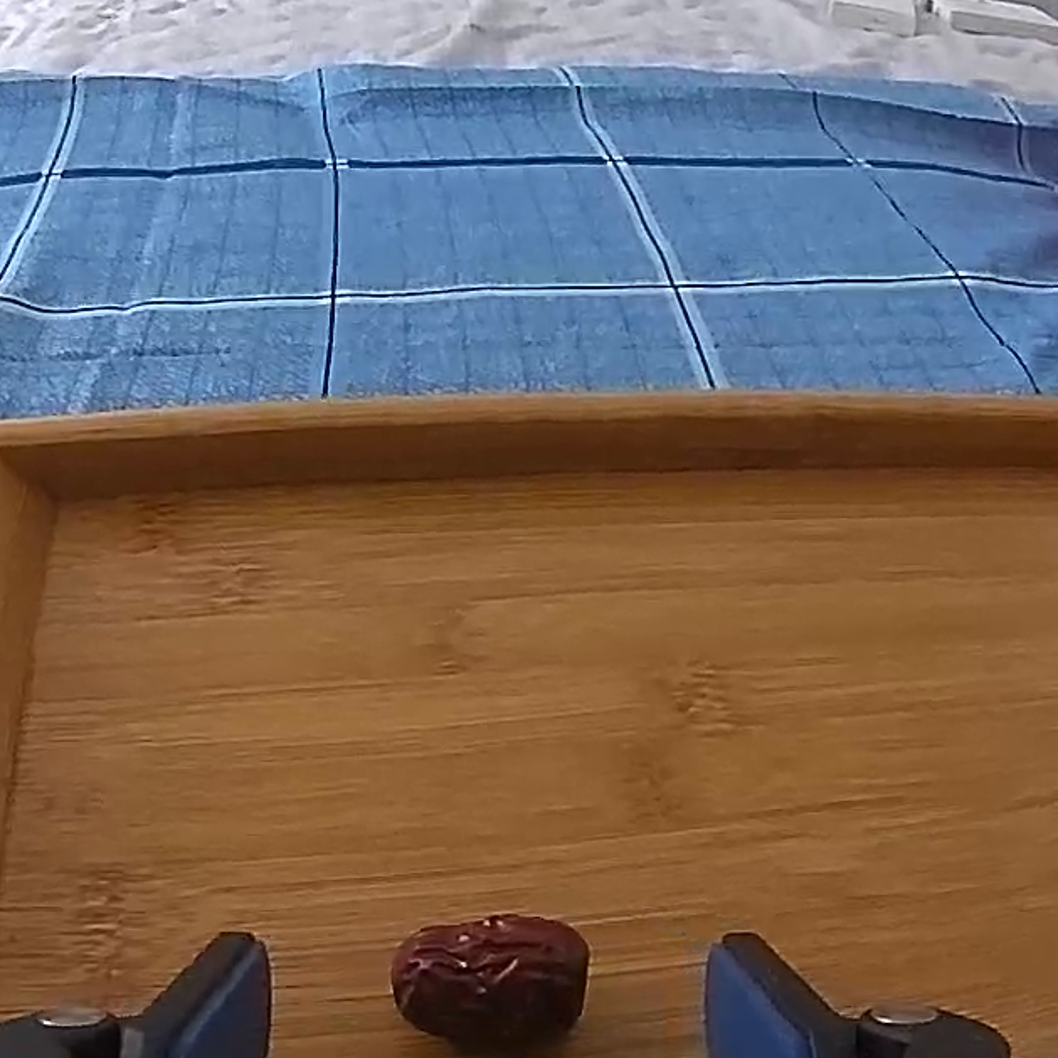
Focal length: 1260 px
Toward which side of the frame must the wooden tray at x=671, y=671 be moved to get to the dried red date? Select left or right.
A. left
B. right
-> A. left
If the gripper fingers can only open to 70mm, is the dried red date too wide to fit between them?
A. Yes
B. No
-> B. No
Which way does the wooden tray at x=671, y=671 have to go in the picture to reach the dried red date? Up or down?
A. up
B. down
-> B. down
